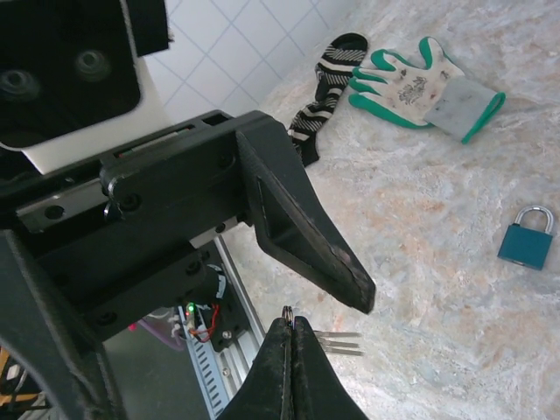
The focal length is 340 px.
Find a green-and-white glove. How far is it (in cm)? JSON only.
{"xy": [407, 95], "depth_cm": 46.7}
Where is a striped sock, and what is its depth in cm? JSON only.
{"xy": [345, 54], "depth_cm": 56.8}
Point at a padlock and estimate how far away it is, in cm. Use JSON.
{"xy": [526, 247], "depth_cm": 32.6}
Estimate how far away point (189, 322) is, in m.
0.519
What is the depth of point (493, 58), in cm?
42.9
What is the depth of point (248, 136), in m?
0.134
